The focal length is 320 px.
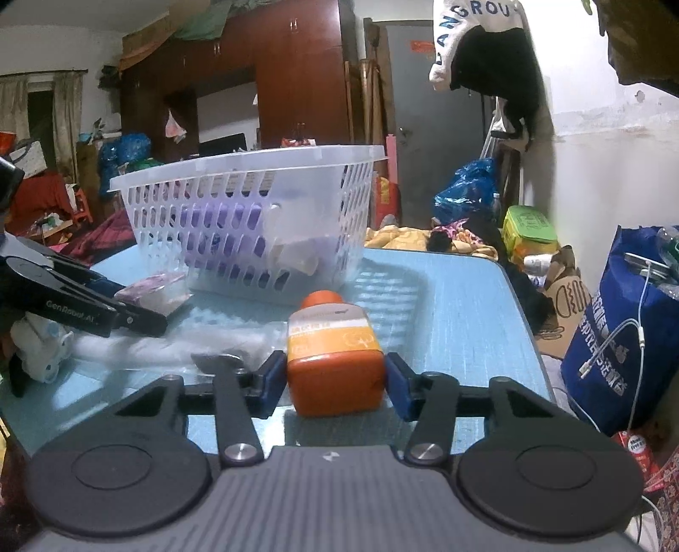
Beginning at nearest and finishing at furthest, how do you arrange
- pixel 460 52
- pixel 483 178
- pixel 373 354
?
1. pixel 373 354
2. pixel 460 52
3. pixel 483 178

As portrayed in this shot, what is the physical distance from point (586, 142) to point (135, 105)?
3807mm

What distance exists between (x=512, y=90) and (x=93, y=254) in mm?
1826

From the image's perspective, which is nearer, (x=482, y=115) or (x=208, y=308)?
(x=208, y=308)

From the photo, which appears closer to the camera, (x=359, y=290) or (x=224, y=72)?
(x=359, y=290)

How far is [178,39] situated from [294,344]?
11.448 feet

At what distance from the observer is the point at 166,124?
257.2 cm

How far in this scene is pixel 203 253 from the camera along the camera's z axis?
0.907 ft

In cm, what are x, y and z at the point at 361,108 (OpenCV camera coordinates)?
(20.3, -145.1, 234.1)

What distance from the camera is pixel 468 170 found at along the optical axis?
1.50m

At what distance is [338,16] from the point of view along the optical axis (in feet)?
5.90

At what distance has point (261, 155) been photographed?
0.648ft

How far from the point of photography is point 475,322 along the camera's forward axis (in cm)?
22.9

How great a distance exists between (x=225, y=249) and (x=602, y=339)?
54.7cm

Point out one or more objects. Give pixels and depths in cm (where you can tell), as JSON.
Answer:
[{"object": "purple box", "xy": [155, 289]}, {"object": "basket", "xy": [255, 221], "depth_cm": 24.1}, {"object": "orange bottle", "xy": [333, 353], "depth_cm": 12.4}]

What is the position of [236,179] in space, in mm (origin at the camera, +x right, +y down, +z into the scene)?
(-74, -77, 218)

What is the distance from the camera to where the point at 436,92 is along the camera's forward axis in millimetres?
2138

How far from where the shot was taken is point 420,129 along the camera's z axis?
230.4 cm
